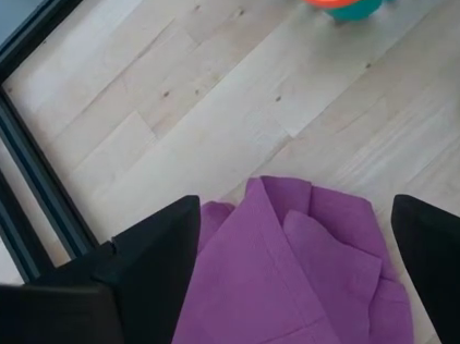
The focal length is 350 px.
depth reading for the purple cloth seen at (x=290, y=263)	23.0 centimeters.
the purple cloth seen at (x=290, y=263) vertical displacement from gripper boresight, wrist camera	9.1 centimeters down.
